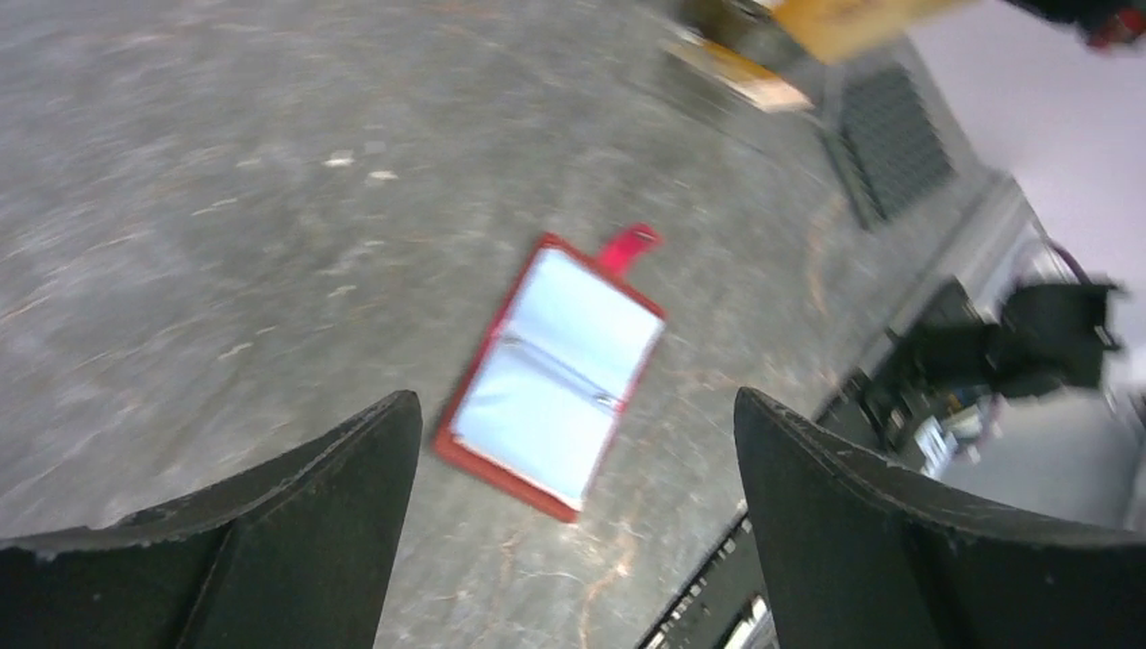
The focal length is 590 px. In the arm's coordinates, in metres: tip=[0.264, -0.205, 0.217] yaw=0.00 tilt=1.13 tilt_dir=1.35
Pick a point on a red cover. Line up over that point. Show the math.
Red cover: pixel (638, 239)
Going straight down, the gripper lands at: (424, 424)
Offset right in the picture ≈ 0.145 m
Offset up in the picture ≈ 0.132 m
Picture right, in the arm's axes = (cos(yaw), sin(yaw)) = (cos(0.00), sin(0.00)) = (1.000, 0.000)
Picture up, in the arm's axes = (-sin(yaw), cos(yaw)) = (0.000, 1.000)
Move = offset right × picture right + offset up × picture up = 0.145 × (1.000, 0.000) + 0.132 × (0.000, 1.000) = (0.145, 0.132) m
Goal = tip + move = (0.264, -0.205) + (0.145, 0.132) = (0.409, -0.073) m
Distance to move = √(0.145² + 0.132²) = 0.196 m
Lined up to begin with (within 0.02 m)? 0.196 ≥ 0.02, so no
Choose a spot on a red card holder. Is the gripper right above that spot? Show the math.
Red card holder: pixel (538, 402)
Going straight down, the gripper lands at: (424, 424)
Offset right in the picture ≈ 0.067 m
Offset up in the picture ≈ 0.014 m
Picture right, in the arm's axes = (cos(yaw), sin(yaw)) = (cos(0.00), sin(0.00)) = (1.000, 0.000)
Picture up, in the arm's axes = (-sin(yaw), cos(yaw)) = (0.000, 1.000)
Move = offset right × picture right + offset up × picture up = 0.067 × (1.000, 0.000) + 0.014 × (0.000, 1.000) = (0.067, 0.014) m
Goal = tip + move = (0.264, -0.205) + (0.067, 0.014) = (0.331, -0.191) m
Distance to move = √(0.067² + 0.014²) = 0.068 m
Lined up (within 0.02 m)? 0.068 ≥ 0.02, so no
